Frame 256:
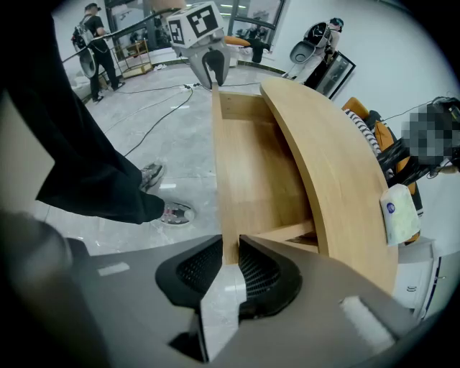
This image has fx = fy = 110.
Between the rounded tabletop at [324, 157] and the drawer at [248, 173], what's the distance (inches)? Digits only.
5.3
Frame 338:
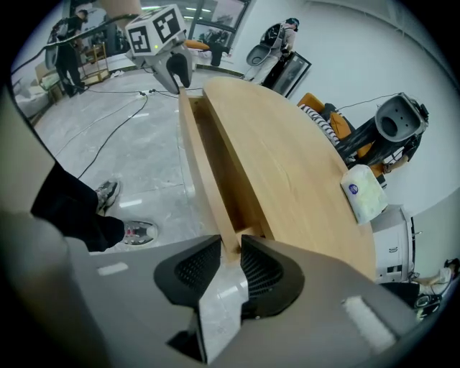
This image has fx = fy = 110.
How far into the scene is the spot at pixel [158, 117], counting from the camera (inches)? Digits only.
27.3
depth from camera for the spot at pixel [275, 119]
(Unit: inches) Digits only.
8.9
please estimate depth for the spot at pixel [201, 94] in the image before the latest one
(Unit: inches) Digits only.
35.6
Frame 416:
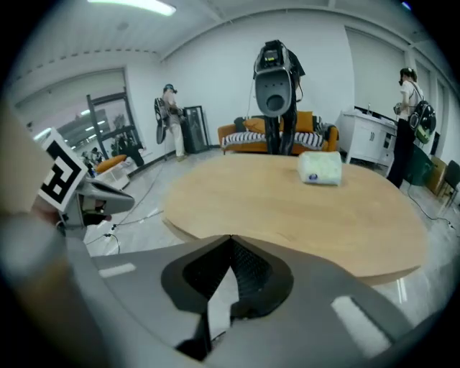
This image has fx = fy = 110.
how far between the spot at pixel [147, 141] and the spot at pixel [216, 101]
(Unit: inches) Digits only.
77.9
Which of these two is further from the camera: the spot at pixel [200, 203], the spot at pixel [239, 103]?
spot at pixel [239, 103]
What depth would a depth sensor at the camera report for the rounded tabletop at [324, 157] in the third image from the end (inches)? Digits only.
5.5
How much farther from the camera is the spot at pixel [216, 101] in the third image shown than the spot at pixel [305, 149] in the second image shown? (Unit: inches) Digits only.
68.9
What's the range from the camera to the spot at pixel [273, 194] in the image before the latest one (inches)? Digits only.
4.8
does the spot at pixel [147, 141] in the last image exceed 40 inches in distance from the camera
yes
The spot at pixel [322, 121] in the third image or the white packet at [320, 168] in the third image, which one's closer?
white packet at [320, 168] in the third image
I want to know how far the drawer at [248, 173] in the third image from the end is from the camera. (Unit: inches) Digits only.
8.2
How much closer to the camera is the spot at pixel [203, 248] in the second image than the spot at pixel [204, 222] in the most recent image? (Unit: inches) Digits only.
6.7
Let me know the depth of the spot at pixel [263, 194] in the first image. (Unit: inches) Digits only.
7.6
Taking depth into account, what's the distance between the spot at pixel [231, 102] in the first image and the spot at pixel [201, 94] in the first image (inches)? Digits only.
38.9
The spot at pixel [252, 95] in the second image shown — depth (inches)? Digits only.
10.3
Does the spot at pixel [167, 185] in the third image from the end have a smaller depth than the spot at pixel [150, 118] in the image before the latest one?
yes
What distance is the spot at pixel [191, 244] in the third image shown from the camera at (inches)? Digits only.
3.2
